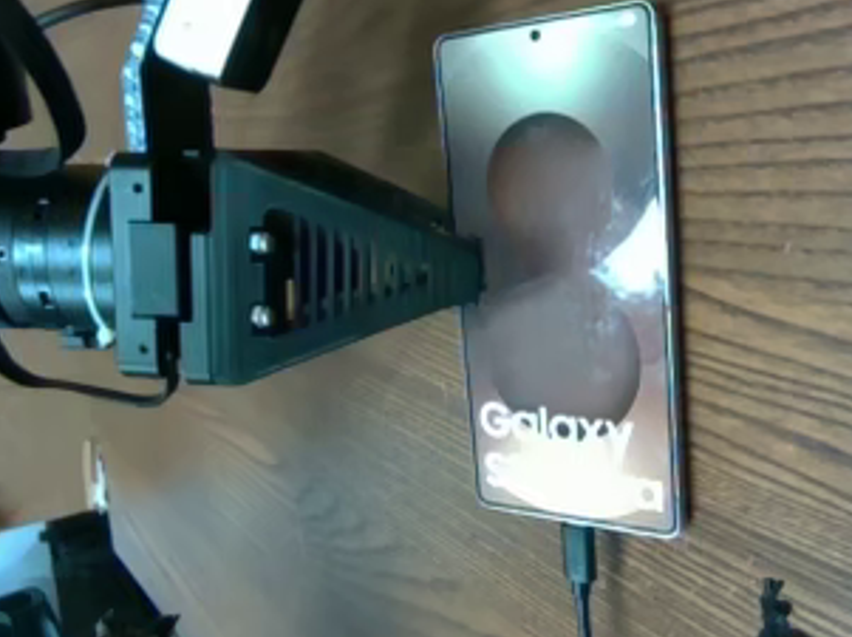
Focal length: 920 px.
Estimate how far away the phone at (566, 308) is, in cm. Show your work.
Physical size ≈ 16.8 cm
Endpoints: (546, 19), (582, 521)
Apparent size = √((582 - 546)² + (521 - 19)²) = 503 px
Depth = focal length × physical size / apparent size = 920 × 16.8 / 503 = 30.7 cm
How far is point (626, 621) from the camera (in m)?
0.33
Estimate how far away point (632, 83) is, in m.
0.27
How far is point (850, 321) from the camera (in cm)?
23.5
